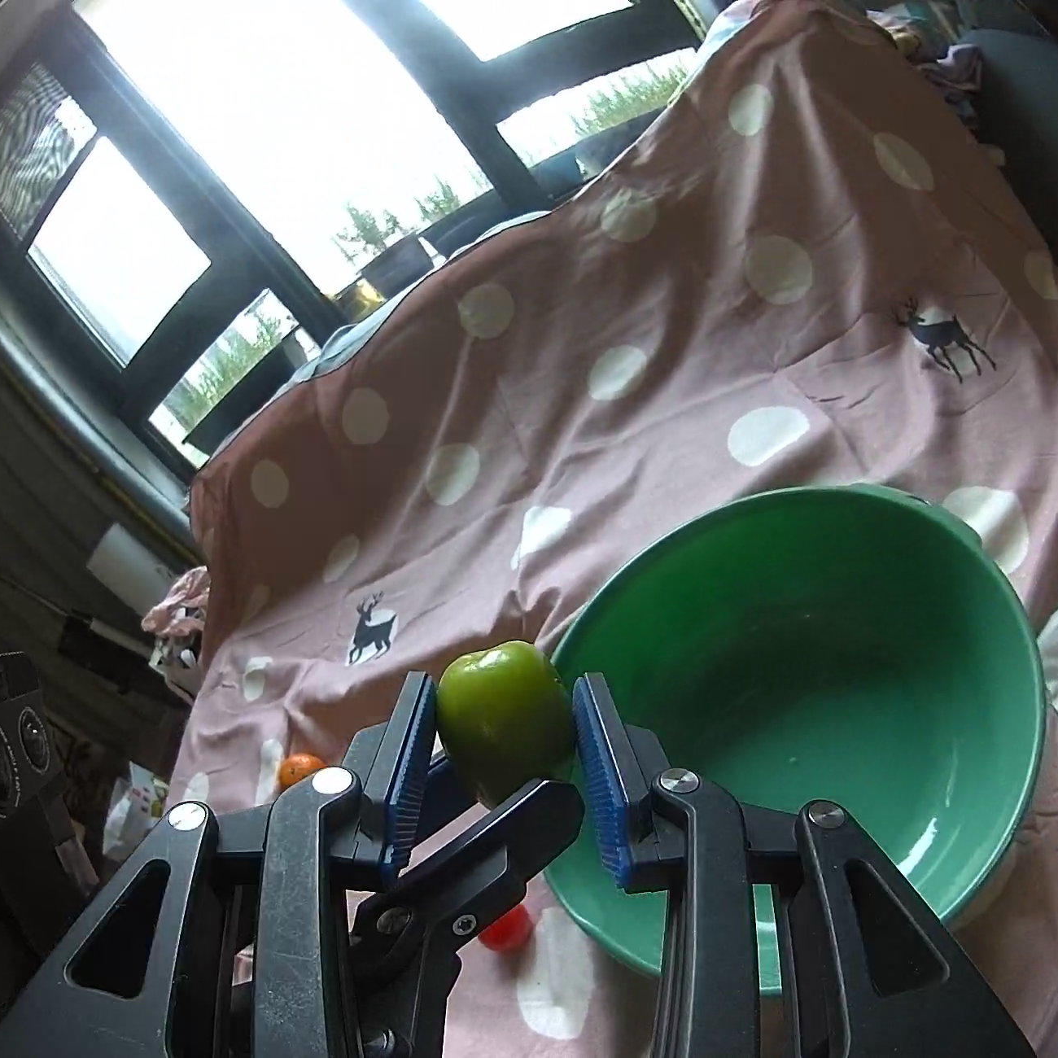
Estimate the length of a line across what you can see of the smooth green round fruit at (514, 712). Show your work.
True size: about 3.1 cm
Opposite edges: (444, 750), (563, 687)
Apparent size = sqrt((563 - 444)^2 + (750 - 687)^2) = 135 px
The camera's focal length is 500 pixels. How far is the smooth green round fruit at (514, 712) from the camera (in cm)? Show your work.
Depth = focal length * true size / apparent size = 500 * 3.1 / 135 = 11.5 cm
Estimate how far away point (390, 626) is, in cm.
45.6
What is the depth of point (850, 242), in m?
0.297
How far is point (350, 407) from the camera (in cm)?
58.4
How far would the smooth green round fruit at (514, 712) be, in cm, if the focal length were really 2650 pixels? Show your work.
Depth = focal length * true size / apparent size = 2650 * 3.1 / 135 = 60.9 cm
